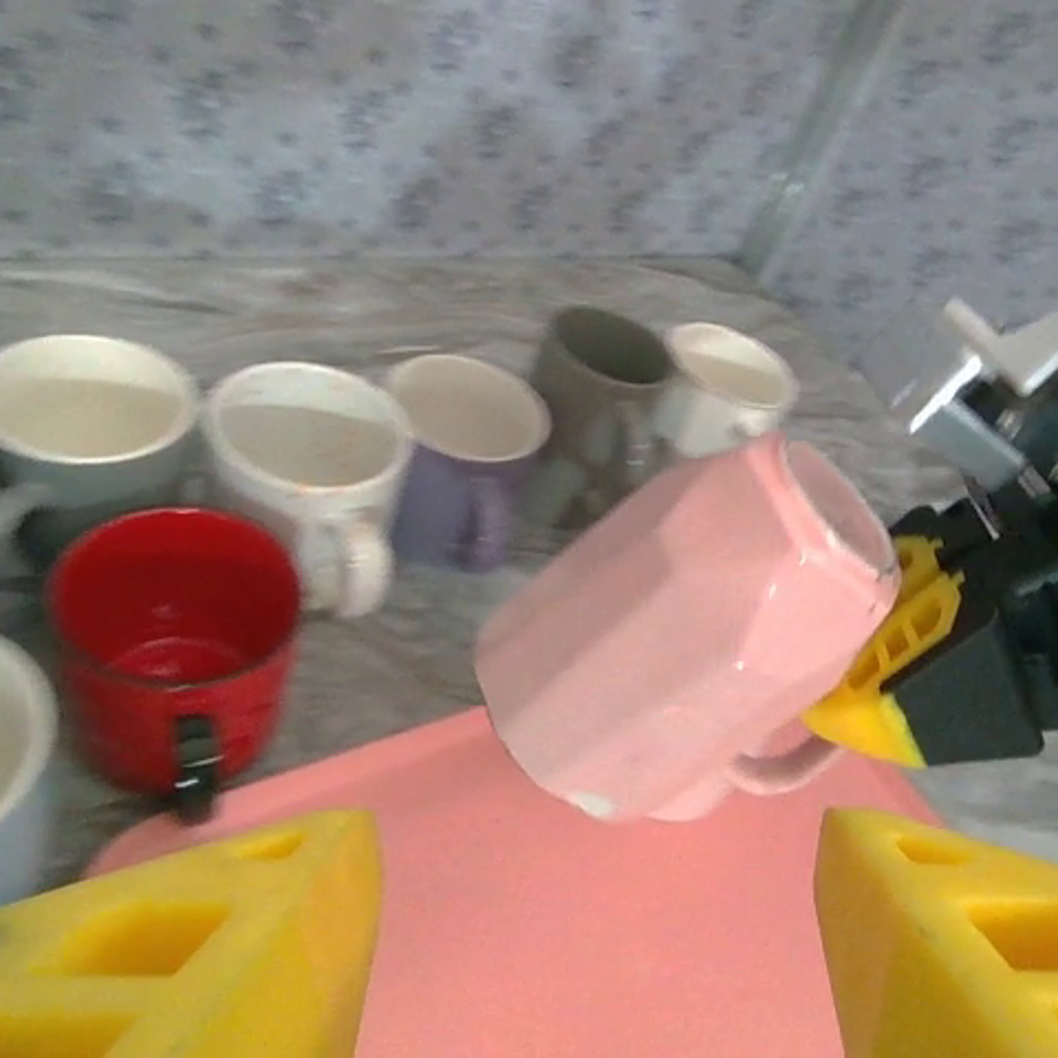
Query: If this photo were converted to a disparity image with closer points shown lighter, which would be lighter, the pink mug at (651, 671) or the red mug at (175, 600)?
Result: The pink mug.
Query: If you widened the canvas to add room next to the red mug at (175, 600) on the side away from the pink mug at (651, 671), which edge would you extend, left or right?
Result: Left.
Query: If the robot finishes with the red mug at (175, 600) and moves on to the pink mug at (651, 671), is its sideways motion in the image to the right or left?
Result: Right.
